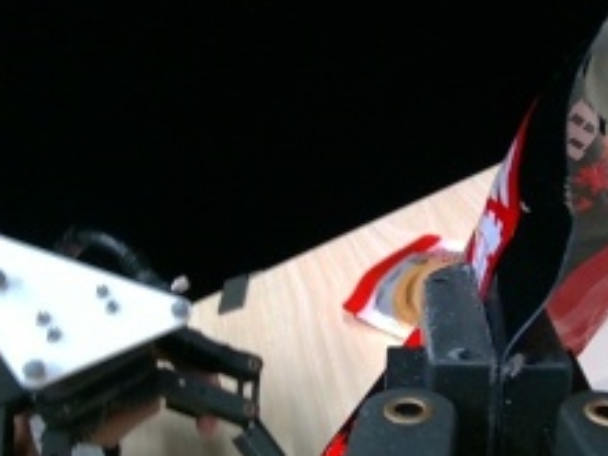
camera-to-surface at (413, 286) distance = 39 cm
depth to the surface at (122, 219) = 107 cm
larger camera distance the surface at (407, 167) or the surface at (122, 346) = the surface at (407, 167)
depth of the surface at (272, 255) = 112 cm
